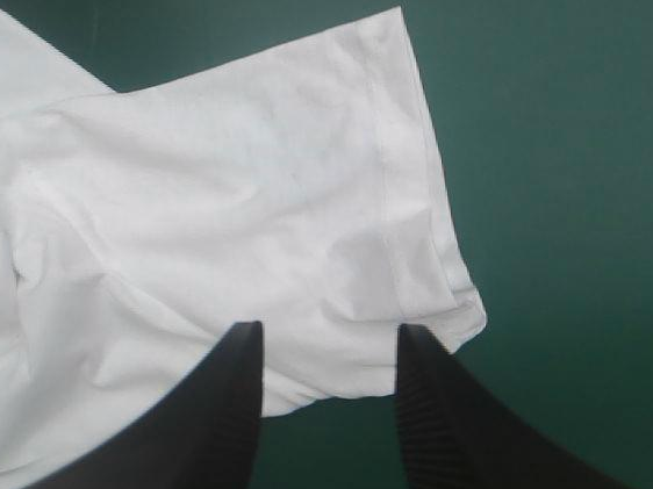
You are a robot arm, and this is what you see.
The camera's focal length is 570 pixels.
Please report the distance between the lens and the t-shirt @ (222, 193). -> I'd estimate 10.6 in.
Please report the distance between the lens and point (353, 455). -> I'd estimate 11.2 in.
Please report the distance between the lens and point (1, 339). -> I'd estimate 10.5 in.
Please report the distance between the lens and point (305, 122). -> I'd estimate 10.6 in.
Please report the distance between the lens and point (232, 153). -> I'd estimate 10.6 in.
